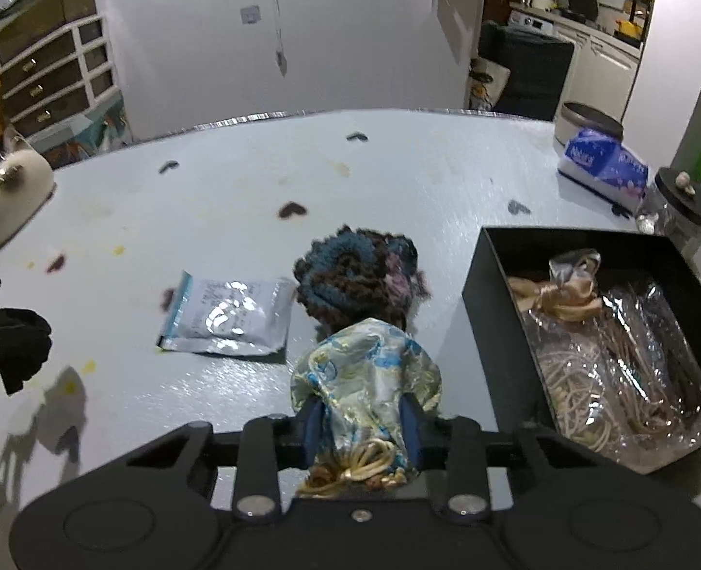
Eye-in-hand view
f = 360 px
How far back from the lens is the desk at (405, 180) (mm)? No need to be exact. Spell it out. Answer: three hundred eighty-four millimetres
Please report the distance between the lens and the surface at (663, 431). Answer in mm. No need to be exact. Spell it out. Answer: one hundred sixty-two millimetres
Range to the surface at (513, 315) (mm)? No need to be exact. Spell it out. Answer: one hundred eighty-three millimetres
